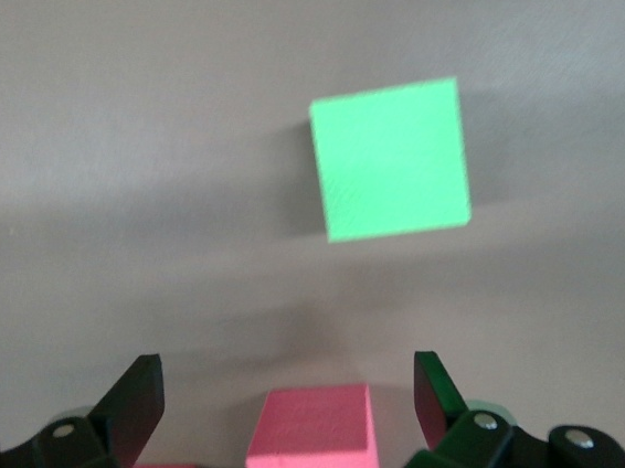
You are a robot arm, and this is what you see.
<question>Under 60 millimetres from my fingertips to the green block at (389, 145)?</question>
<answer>No</answer>
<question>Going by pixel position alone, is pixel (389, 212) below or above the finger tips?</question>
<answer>Above</answer>
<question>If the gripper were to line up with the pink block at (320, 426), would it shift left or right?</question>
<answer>Right</answer>
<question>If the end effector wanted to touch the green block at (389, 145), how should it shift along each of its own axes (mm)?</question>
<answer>41 millimetres right, 82 millimetres up, 25 millimetres forward</answer>
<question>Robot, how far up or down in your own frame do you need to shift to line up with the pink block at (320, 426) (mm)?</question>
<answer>64 millimetres down</answer>
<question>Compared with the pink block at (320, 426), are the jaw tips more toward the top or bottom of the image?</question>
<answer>Top</answer>
